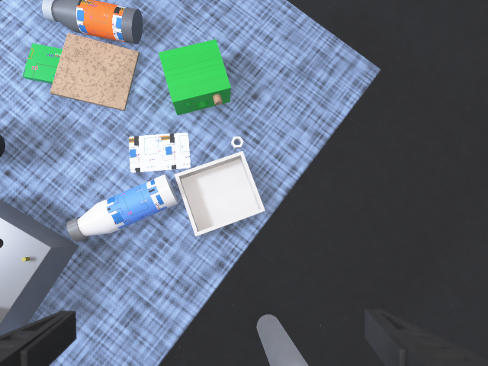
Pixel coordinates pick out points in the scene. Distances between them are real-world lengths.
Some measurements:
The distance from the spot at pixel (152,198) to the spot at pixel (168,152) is 8.4 cm.
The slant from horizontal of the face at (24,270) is 0 deg.
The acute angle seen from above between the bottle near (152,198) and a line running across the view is 25 deg.
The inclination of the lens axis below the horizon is 80 deg.
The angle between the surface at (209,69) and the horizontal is 0 deg.
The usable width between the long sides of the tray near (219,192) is 8.0 cm.
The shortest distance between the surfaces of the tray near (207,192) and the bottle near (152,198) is 0.8 cm.
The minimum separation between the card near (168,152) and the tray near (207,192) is 0.8 cm.
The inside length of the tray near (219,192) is 9.0 cm.
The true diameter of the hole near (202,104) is 1.9 cm.
